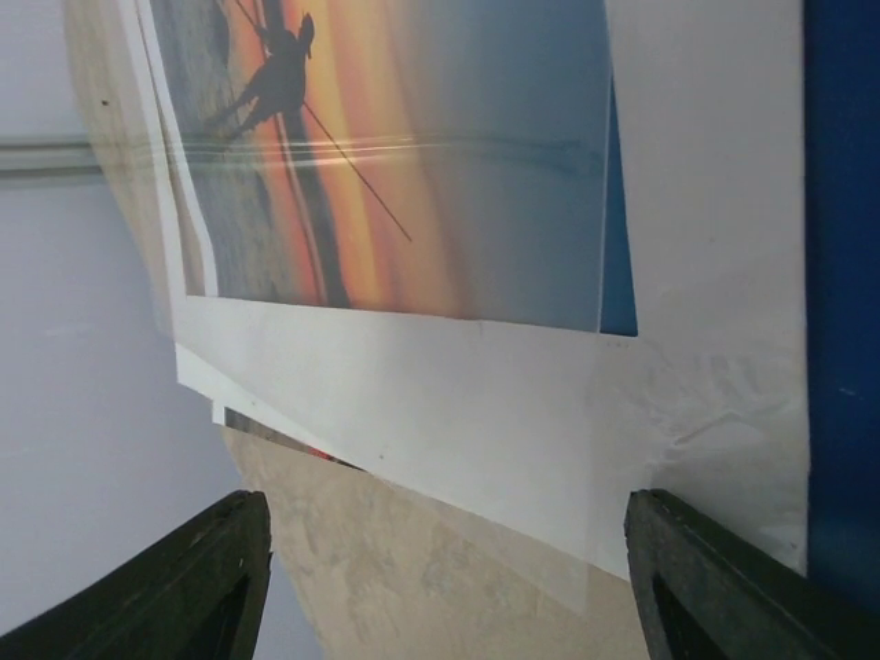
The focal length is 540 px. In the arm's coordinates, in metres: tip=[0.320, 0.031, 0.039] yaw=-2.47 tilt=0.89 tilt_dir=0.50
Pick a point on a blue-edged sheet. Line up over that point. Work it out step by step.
Blue-edged sheet: pixel (838, 275)
Where the gripper would land: (546, 469)
Offset right in the picture ≈ 0.044 m
Offset up in the picture ≈ 0.048 m
Picture right, in the arm's axes = (cos(yaw), sin(yaw)) = (cos(-2.47), sin(-2.47)) = (-0.783, -0.622)
Picture up, in the arm's axes = (-sin(yaw), cos(yaw)) = (0.622, -0.783)
Move = offset right × picture right + offset up × picture up = 0.044 × (-0.783, -0.622) + 0.048 × (0.622, -0.783) = (-0.005, -0.065) m
Target = tip + move = (0.320, 0.031) + (-0.005, -0.065) = (0.315, -0.034) m
Length of the move = √((-0.005)² + (-0.065)²) = 0.065 m
Lined up before moving (within 0.02 m)? 0.065 ≥ 0.02, so no
